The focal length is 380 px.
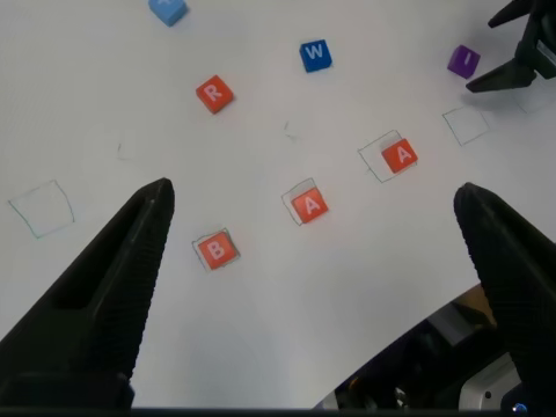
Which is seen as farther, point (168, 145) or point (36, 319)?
point (168, 145)

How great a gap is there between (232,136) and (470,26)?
0.35 meters

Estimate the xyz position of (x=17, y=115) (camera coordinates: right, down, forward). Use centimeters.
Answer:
(-27.6, -9.9, 39.7)

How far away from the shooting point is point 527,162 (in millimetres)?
470

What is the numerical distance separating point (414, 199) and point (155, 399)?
35.7cm

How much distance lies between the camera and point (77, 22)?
417mm

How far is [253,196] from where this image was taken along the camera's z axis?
0.42 m

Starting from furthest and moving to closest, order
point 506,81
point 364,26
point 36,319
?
point 364,26
point 506,81
point 36,319

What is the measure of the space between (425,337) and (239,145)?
0.33 metres

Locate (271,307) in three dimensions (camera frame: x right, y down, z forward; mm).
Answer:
(-7, 107, 405)

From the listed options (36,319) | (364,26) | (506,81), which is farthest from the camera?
(364,26)

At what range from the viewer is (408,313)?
16.70 inches

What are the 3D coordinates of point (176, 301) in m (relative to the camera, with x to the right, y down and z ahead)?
(-0.106, 0.098, 0.394)

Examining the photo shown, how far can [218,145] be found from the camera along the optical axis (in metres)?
0.42

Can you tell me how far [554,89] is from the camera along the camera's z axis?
0.49m

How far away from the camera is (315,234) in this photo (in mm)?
422

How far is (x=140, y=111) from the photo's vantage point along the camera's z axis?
1.358 ft

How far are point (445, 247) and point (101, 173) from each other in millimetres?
398

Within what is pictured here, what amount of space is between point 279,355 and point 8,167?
34.6 centimetres

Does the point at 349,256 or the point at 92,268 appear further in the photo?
the point at 349,256

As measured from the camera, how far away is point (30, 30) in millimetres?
409

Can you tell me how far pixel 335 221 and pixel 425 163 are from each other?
13.5 cm
